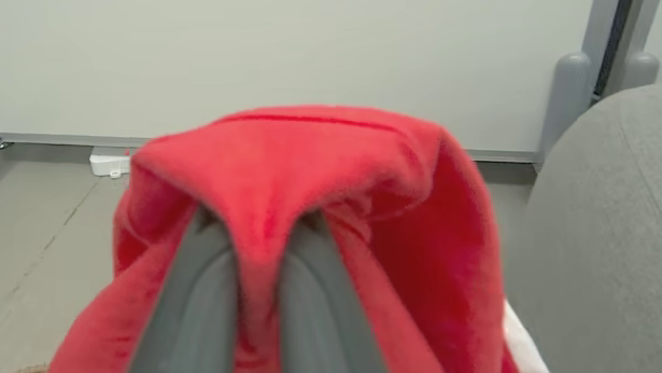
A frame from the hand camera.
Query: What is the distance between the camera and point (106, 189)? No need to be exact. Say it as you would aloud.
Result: Thirty-five inches.
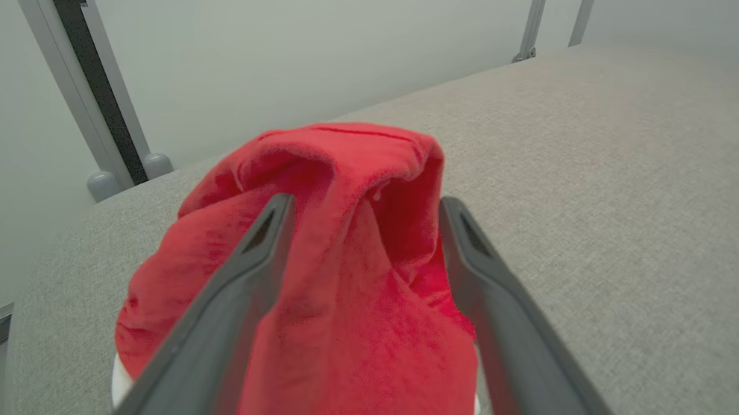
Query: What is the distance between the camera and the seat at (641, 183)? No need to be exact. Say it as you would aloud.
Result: Twelve inches.
